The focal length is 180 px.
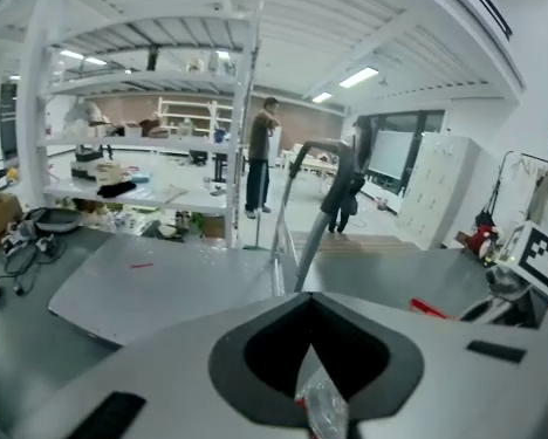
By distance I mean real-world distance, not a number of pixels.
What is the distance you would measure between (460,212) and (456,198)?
33.0 cm

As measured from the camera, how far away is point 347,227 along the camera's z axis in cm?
257.7

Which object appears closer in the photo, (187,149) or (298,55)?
(187,149)

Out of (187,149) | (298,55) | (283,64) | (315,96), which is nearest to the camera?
(187,149)

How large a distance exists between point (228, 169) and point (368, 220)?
275.0 cm

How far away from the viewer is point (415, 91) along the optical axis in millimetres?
2502

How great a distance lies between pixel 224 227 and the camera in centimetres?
162.7

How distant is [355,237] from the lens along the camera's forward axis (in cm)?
217.6

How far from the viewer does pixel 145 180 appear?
1.479 m

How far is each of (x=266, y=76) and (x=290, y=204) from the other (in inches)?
152.21

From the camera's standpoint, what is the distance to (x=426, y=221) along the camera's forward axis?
2.224m

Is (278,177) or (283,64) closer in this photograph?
(283,64)

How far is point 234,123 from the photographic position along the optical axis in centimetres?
100.4

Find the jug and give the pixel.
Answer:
(324, 419)

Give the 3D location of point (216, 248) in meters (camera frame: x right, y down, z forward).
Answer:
(-0.347, 0.175, 1.058)

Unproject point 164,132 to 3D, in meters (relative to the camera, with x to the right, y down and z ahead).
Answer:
(-0.754, -0.559, 1.051)

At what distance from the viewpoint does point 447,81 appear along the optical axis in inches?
62.38

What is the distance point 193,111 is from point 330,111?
14.742ft
